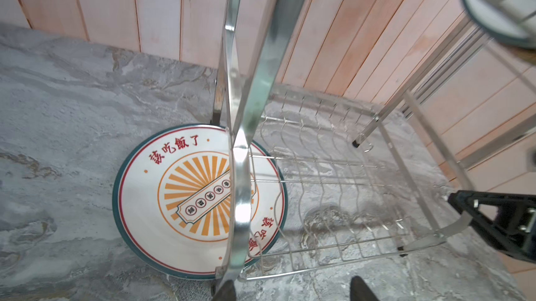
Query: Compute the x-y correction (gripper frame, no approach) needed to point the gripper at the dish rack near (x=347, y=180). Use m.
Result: To center the dish rack near (x=347, y=180) on the tool axis, the gripper moves 0.103 m to the right and 0.113 m down.
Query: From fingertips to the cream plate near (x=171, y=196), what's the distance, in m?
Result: Roughly 0.220 m.
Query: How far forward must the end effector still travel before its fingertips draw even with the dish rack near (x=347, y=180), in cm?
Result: 28.5 cm or so.
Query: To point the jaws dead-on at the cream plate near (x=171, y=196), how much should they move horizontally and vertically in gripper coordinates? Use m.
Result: It's 0.149 m to the left and 0.056 m down in the gripper's frame.
